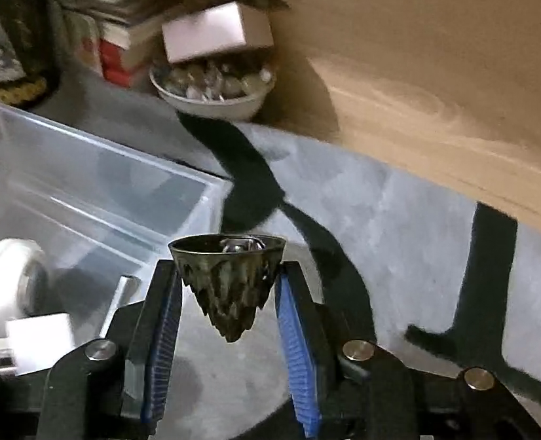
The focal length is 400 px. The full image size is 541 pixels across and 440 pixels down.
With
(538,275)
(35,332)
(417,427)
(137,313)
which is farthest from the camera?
(538,275)

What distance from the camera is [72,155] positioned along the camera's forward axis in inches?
8.37

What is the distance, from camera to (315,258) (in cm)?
26.4

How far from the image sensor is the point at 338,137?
386 millimetres

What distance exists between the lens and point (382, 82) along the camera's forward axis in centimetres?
33.6

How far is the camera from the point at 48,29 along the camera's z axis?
26.5 cm

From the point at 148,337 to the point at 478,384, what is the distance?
0.073m

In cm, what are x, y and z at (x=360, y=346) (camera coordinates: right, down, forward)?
(2.0, 2.8, 8.7)

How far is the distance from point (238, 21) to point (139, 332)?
262 millimetres

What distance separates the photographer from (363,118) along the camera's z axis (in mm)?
365

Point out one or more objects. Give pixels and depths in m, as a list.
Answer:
- grey mat [466,266]: 0.270 m
- dark cone-shaped cup [230,293]: 0.110 m

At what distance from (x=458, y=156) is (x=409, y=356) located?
206 mm

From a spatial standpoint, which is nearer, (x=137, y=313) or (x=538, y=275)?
(x=137, y=313)

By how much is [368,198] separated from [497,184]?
5.89 inches

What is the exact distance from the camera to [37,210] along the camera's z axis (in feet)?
0.823

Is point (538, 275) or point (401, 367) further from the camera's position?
point (538, 275)

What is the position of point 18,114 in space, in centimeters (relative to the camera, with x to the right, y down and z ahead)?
(-15.2, -6.2, 20.5)

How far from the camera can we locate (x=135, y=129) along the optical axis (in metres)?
0.307
